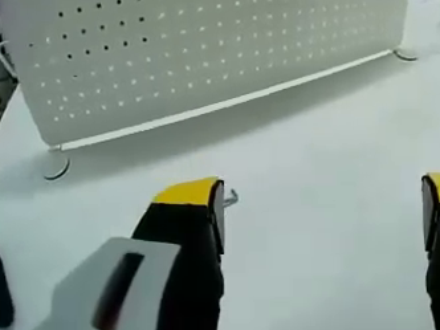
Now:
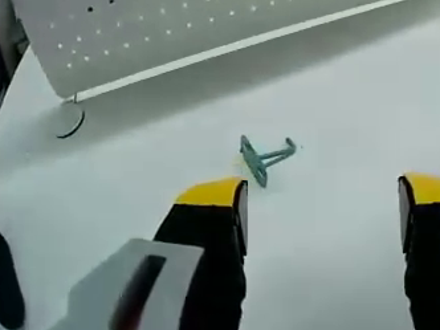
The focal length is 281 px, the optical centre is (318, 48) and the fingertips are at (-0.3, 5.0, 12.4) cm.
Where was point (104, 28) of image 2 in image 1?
[86, 92]
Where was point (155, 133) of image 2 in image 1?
[134, 179]
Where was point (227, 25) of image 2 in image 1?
[187, 95]
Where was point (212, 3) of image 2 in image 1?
[174, 76]
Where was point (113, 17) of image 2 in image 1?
[93, 84]
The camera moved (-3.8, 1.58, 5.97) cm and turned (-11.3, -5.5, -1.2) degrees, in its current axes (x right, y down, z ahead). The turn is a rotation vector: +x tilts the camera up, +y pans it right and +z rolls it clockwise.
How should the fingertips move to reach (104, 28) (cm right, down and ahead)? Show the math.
Same point in image 1: (86, 92)
Lens distortion: too large to triangulate
Depth ≈ 23.2 cm
Right of the camera ≈ -22.6 cm
Down from the camera ≈ -2.1 cm
From the fingertips = (right, down, depth) - fingertips = (-22.6, -2.1, 23.2) - (-0.3, 5.0, 12.4) = (-22.3, -7.1, 10.8) cm
Between the fingers? no
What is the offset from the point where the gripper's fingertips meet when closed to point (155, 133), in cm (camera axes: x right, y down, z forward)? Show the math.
Same point in image 1: (134, 179)
Lens distortion: too large to triangulate
Depth ≈ 22.3 cm
Right of the camera ≈ -15.3 cm
Down from the camera ≈ 8.0 cm
From the fingertips = (right, down, depth) - fingertips = (-15.3, 8.0, 22.3) - (-0.3, 5.0, 12.4) = (-15.0, 3.0, 9.9) cm
Between the fingers? no
